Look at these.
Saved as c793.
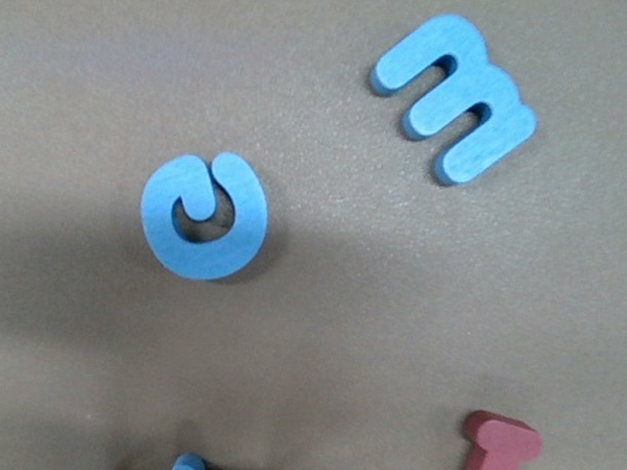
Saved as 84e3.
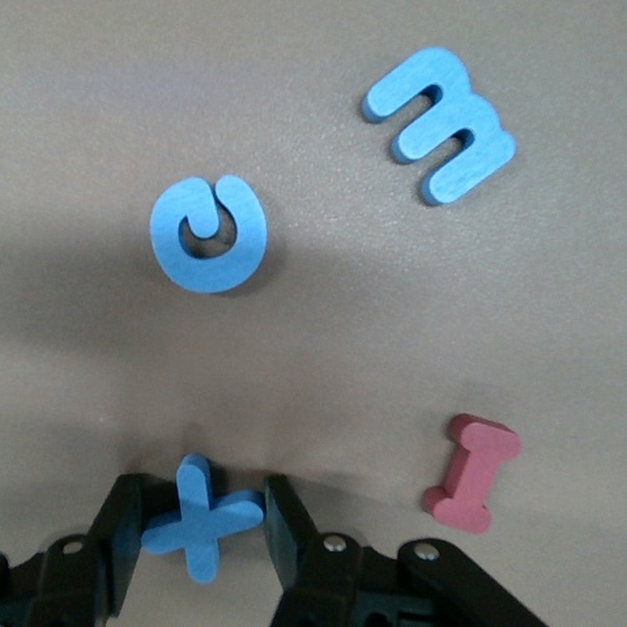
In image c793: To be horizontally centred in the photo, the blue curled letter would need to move right.
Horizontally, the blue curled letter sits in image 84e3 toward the left.
